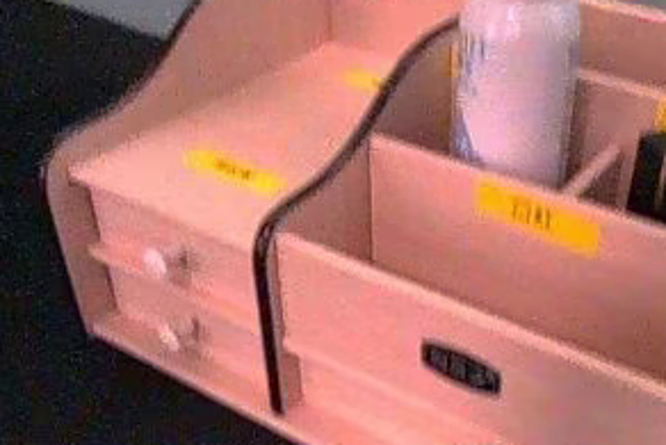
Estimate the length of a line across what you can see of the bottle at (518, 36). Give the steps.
True size ≈ 4.0 cm
Opposite edges: (462, 31), (575, 43)
Apparent size = √((575 − 462)² + (43 − 31)²) = 114 px
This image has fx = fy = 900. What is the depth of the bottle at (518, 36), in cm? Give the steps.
Distance from the camera = focal length × true size ÷ apparent size = 900 × 4.0 ÷ 114 = 31.6 cm
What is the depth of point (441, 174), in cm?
33.5
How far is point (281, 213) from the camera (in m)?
0.318
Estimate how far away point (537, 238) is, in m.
0.326
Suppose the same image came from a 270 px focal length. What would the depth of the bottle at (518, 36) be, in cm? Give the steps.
Distance from the camera = focal length × true size ÷ apparent size = 270 × 4.0 ÷ 114 = 9.5 cm
